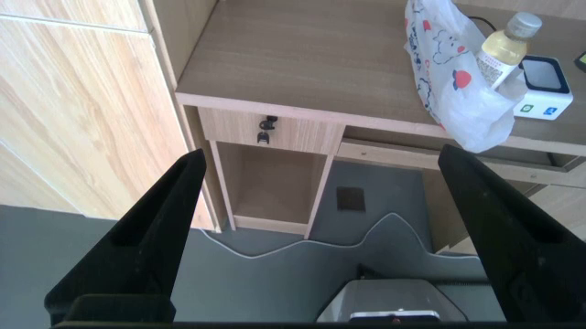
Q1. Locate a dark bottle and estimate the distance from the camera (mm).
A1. Not in view

Q2. depth of the spot at column 296, row 17
(Unit: mm) No need to be exact.
A2. 670 mm

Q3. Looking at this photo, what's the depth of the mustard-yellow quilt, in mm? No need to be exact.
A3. No mustard-yellow quilt in this image

Q4. Along the viewing direction, how far away is the spot at column 273, row 64, in mm? No need to be exact.
A4. 572 mm

Q5. Give a pixel on the bag, and its distance along the optical axis in mm.
A5. column 448, row 82, 445 mm

